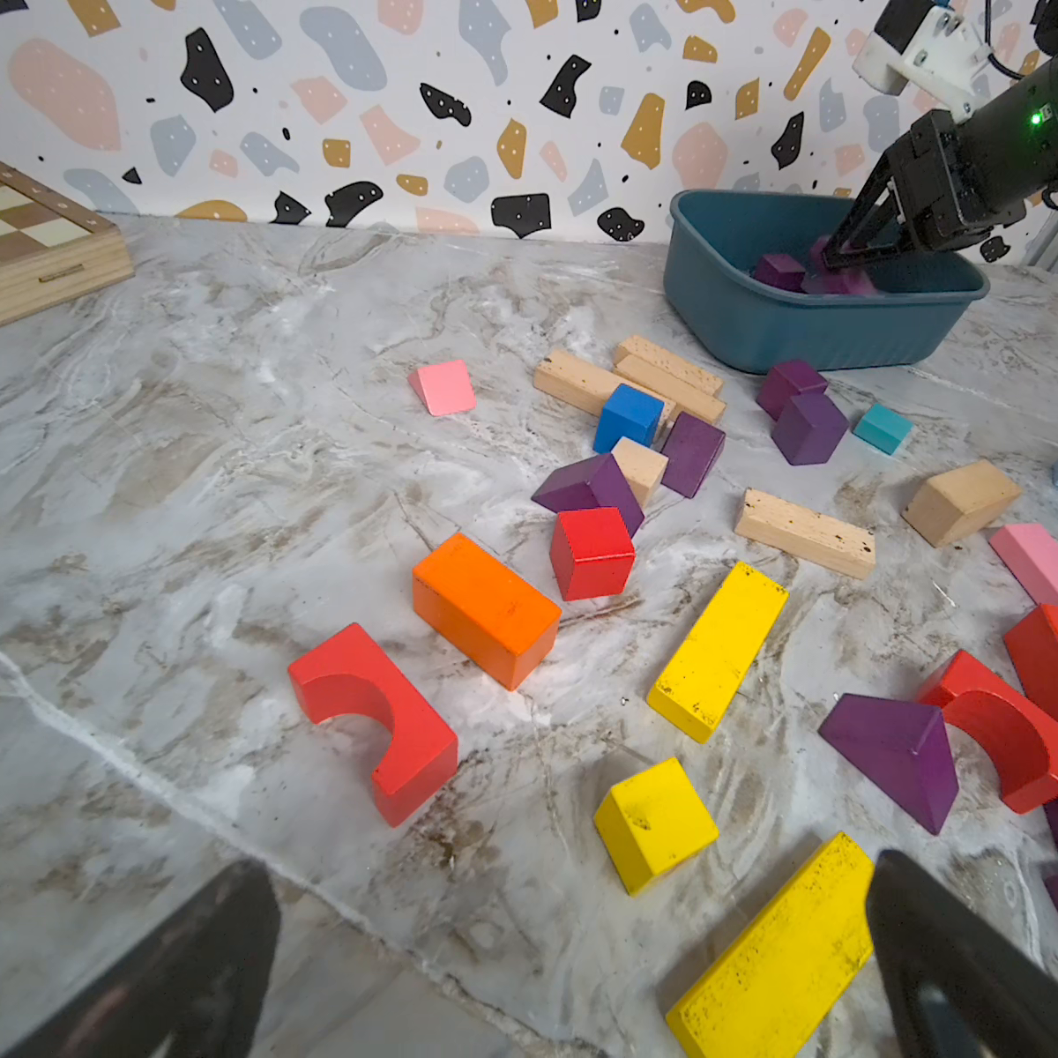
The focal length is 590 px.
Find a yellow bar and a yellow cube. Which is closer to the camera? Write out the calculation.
Yellow bar: pixel (702, 677), depth ≈ 24.6 cm
Yellow cube: pixel (655, 824), depth ≈ 19.1 cm
Comparison: 19.1 < 24.6
Closer: yellow cube
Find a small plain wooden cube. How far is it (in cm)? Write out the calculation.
Position in the image: (961, 497)
Edge pixels: (916, 529), (1001, 472)
Apparent span = √((1001 − 916)² + (529 − 472)²) = 102 px
Actual span ≈ 6.3 cm
Depth = focal length × actual span / apparent span = 590 × 6.3 / 102 = 36.4 cm
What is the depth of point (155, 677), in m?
0.218
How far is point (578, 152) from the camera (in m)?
0.530
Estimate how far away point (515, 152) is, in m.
0.516
